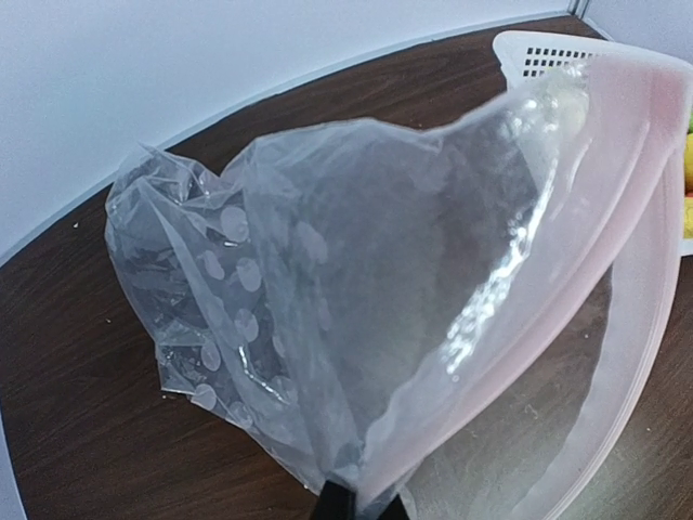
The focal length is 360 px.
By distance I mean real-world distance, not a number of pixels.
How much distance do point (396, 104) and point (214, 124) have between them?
229mm

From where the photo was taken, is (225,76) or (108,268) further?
(225,76)

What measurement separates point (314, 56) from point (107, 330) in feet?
1.39

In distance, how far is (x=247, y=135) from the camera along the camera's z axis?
40.1 cm

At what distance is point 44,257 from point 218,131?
0.962 feet

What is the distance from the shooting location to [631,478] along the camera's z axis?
234 mm

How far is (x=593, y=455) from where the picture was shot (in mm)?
262

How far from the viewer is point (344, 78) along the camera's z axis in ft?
1.40

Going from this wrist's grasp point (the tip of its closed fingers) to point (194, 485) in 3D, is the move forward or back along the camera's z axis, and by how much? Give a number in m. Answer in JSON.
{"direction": "forward", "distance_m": 0.171}

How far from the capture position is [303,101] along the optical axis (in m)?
0.41

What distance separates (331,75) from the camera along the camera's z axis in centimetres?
43.1

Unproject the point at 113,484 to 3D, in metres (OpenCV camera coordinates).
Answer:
(-0.240, 0.211, 0.262)

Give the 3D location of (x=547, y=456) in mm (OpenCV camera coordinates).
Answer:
(176, 170, 274)

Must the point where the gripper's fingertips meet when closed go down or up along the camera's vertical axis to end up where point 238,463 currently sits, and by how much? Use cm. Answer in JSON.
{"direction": "down", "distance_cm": 11.1}

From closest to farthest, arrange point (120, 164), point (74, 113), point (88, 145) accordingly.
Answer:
point (74, 113) → point (88, 145) → point (120, 164)

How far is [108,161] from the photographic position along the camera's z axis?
39.9cm

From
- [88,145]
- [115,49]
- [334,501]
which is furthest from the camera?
[88,145]

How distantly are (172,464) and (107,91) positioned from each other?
40.8 centimetres

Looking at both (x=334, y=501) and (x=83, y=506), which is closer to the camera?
(x=334, y=501)

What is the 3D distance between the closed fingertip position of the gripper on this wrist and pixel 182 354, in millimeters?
268

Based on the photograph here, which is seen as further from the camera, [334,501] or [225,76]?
[225,76]

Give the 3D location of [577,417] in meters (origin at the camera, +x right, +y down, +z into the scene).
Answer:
(0.211, 0.139, 0.283)

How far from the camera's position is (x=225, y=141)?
40.1 centimetres

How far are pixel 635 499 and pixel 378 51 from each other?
0.61 metres

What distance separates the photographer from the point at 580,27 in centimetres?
47.3

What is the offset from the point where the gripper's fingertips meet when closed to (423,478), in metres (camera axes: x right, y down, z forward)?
(0.056, 0.119, 0.173)

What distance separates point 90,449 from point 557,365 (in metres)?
0.47
